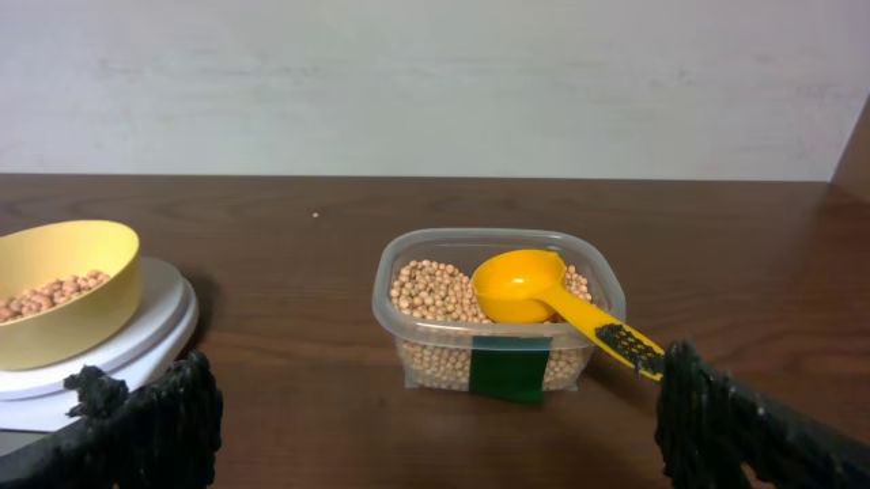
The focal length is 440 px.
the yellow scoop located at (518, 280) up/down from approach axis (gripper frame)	Down by 0.074 m
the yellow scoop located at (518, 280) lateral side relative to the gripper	Right
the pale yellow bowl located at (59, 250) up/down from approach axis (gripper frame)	Down by 0.070 m
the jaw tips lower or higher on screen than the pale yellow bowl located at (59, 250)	Lower
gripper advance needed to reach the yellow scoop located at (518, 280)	0.186 m
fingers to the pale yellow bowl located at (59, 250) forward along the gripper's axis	0.221 m
